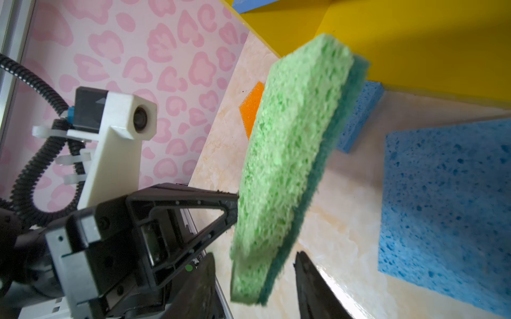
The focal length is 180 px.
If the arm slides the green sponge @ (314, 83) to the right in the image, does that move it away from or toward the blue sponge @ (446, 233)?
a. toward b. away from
a.

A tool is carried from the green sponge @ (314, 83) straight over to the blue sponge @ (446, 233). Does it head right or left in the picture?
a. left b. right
b.

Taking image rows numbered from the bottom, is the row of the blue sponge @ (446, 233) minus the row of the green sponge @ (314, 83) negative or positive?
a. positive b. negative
b.

